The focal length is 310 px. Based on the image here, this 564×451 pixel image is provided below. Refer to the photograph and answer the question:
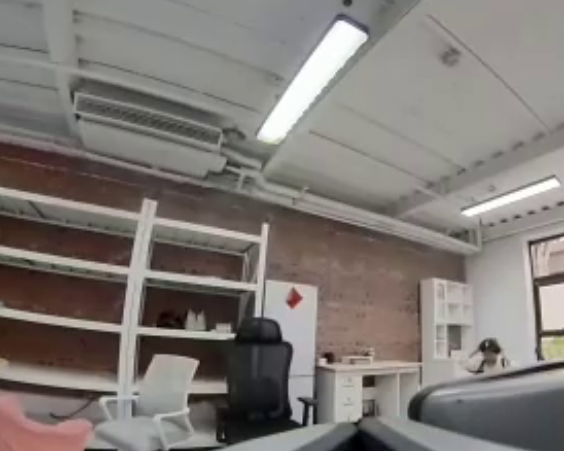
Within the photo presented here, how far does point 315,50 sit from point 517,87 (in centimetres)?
156.2

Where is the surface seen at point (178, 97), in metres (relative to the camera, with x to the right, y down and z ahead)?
(-0.816, -0.990, 2.387)

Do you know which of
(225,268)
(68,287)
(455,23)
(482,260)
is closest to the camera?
(455,23)

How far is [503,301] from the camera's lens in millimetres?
3960

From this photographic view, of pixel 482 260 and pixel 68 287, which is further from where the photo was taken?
pixel 482 260

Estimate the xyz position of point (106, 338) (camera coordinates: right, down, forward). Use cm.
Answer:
(-153.2, 91.2, 245.1)

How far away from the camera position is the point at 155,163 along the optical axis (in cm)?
303.4

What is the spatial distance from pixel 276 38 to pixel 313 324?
2.302 metres

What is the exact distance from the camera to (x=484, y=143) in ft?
8.365

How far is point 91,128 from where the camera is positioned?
2528 mm

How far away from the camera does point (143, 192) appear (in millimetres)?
3056

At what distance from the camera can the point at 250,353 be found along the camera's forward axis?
2.055 meters

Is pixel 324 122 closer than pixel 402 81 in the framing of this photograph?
No

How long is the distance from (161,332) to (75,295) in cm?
97.4

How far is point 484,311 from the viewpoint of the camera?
4179 millimetres

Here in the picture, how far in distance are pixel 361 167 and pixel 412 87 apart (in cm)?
126.7

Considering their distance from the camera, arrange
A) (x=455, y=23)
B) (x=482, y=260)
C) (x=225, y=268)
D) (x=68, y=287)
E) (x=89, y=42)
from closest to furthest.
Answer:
1. (x=455, y=23)
2. (x=89, y=42)
3. (x=68, y=287)
4. (x=225, y=268)
5. (x=482, y=260)

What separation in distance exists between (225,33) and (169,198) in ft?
5.581

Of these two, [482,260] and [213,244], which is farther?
[482,260]

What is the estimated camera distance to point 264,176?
335.5cm

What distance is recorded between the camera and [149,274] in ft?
7.477

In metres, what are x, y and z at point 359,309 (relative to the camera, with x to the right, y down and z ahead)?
(0.942, 1.041, 3.653)

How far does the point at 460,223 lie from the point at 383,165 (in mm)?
2067
